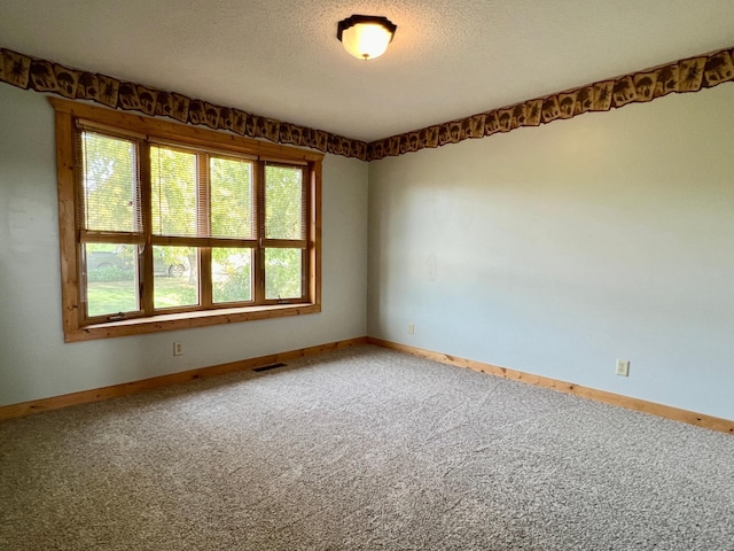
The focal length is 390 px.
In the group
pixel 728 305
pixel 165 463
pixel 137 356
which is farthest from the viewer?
pixel 137 356

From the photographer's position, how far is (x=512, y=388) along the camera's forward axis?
344cm

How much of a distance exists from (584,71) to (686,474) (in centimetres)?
268

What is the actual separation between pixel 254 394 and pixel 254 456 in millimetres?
1026

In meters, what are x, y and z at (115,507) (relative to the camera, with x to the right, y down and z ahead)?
(-1.15, 1.06, 1.79)

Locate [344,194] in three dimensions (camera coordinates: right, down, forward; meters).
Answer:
(-0.27, -0.98, 4.74)

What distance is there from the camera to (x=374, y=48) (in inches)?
88.8

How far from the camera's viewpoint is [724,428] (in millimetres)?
2631

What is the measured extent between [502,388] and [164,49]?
3640 mm

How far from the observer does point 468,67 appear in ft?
9.11

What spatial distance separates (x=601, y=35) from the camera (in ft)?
7.74

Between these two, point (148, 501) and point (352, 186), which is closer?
point (148, 501)

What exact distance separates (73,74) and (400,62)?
2.39 metres

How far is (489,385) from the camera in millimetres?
3520

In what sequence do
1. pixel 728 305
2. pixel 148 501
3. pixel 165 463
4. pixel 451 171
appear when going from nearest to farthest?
pixel 148 501, pixel 165 463, pixel 728 305, pixel 451 171

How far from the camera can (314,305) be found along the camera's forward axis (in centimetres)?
451

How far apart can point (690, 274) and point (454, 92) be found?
87.4 inches

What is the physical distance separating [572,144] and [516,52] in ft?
3.51

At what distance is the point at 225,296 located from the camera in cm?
398

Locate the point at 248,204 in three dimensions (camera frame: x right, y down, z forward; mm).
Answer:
(-1237, -735, 4082)

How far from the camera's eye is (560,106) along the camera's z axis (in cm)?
329

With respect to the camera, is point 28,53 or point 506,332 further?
point 506,332

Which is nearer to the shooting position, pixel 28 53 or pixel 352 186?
pixel 28 53
